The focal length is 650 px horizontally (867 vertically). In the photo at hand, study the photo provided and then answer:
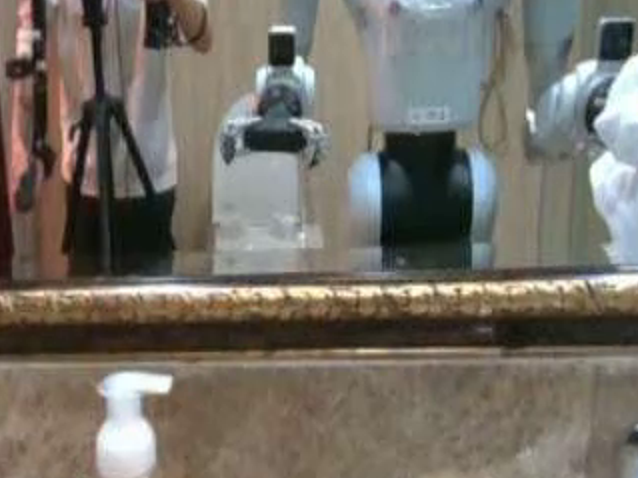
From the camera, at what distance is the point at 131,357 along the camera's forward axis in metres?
0.52

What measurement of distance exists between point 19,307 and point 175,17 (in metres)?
1.11

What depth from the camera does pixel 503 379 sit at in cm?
55.1

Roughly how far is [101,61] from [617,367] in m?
1.31

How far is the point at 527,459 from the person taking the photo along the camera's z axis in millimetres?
563

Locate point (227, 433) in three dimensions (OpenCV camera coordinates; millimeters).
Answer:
(-80, 124, 540)

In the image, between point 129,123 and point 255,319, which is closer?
point 255,319

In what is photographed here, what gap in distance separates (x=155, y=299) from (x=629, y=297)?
365mm

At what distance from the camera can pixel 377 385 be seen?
21.39 inches

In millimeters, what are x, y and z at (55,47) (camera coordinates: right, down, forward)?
(-665, -364, 1560)

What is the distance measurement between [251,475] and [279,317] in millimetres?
113

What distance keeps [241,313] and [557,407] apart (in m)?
0.26

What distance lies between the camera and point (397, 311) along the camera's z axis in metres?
0.52

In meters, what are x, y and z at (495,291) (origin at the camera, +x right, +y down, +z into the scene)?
(0.132, 0.031, 0.527)

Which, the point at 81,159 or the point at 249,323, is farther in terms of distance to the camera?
the point at 81,159

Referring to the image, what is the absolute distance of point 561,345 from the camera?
55.0cm

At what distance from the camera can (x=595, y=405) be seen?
56.0 centimetres

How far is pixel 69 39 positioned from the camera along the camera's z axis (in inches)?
61.18

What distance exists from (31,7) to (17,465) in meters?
1.22

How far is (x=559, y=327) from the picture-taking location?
548 millimetres

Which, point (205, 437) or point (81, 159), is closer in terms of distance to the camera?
point (205, 437)
